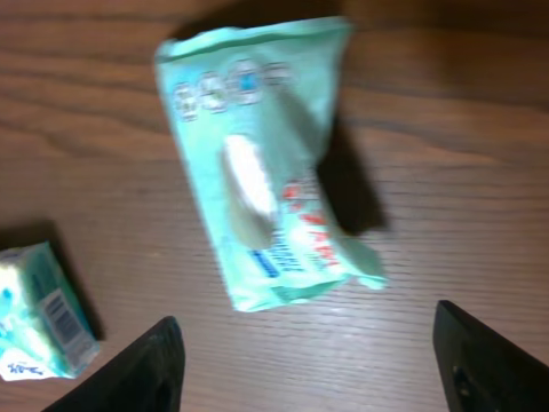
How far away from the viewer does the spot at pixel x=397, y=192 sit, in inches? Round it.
Somewhere near 6in.
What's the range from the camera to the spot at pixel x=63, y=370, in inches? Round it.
Maybe 8in.
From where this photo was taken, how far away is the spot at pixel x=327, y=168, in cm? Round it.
That's 16cm.
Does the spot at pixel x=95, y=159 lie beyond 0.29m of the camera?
No
